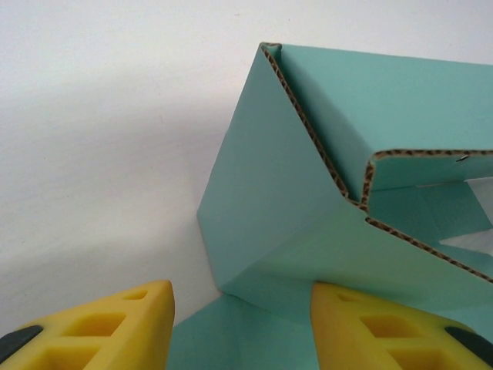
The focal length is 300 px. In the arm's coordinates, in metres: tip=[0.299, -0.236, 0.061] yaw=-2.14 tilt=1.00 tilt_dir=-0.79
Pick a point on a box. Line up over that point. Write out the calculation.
Box: pixel (269, 200)
Spot straight below the gripper: (216, 313)
Offset right in the image ~ -0.005 m, after correcting for the viewing angle (in raw pixels, the point is right of the landing spot)
Offset up in the image ~ 0.018 m
Image right, in the arm's axes = (cos(yaw), sin(yaw)) = (cos(-2.14), sin(-2.14)) = (-0.539, -0.842)
Image up, in the arm's axes = (-sin(yaw), cos(yaw)) = (0.842, -0.539)
Move = offset right * image right + offset up * image up = -0.005 * (-0.539, -0.842) + 0.018 * (0.842, -0.539) = (0.018, -0.005) m
New position = tip + move = (0.299, -0.236) + (0.018, -0.005) = (0.317, -0.241) m
Length of the move = sqrt(0.018**2 + (-0.005)**2) = 0.019 m
Lined up to begin with (within 0.02 m)? 0.019 < 0.02, so yes
